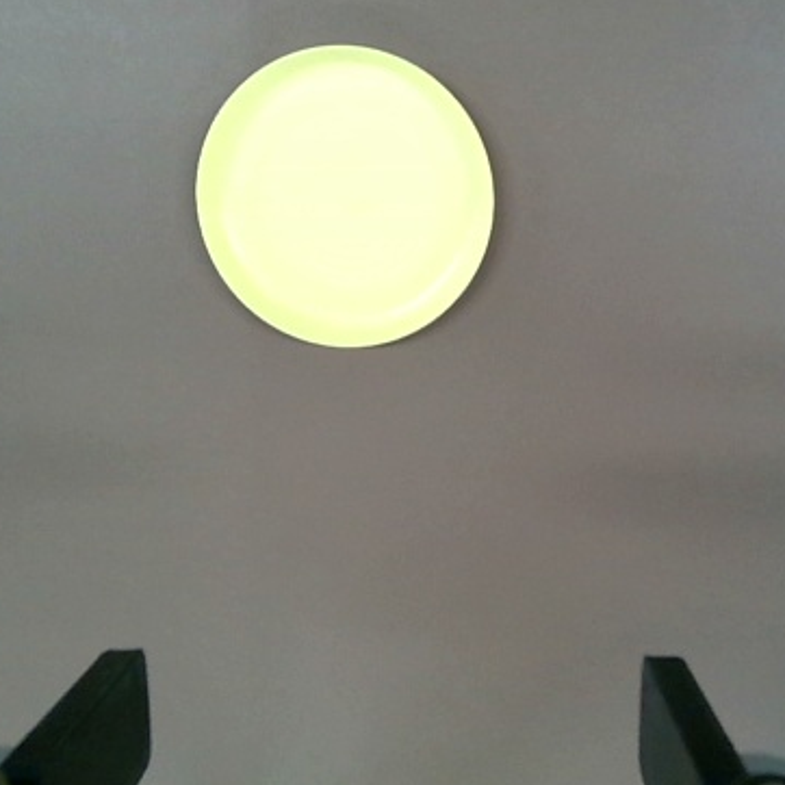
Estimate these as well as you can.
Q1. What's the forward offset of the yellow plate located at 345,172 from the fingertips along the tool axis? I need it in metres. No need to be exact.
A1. The remaining forward travel before the fingers are even with the yellow plate located at 345,172 is 0.39 m.

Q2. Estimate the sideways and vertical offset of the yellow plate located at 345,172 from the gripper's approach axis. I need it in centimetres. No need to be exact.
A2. In gripper coordinates, pointing the fingers straight at the yellow plate located at 345,172 calls for a shift of 6 cm to the left and 14 cm up.

